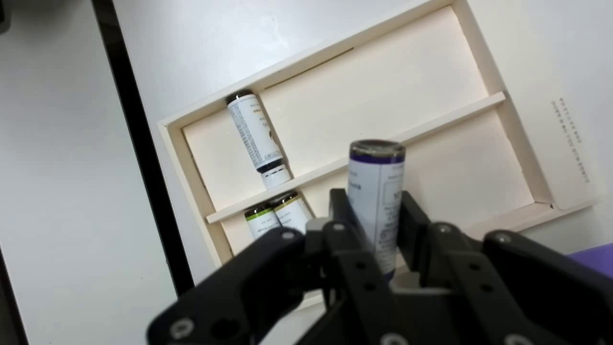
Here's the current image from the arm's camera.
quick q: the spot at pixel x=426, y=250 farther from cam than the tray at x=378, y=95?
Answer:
No.
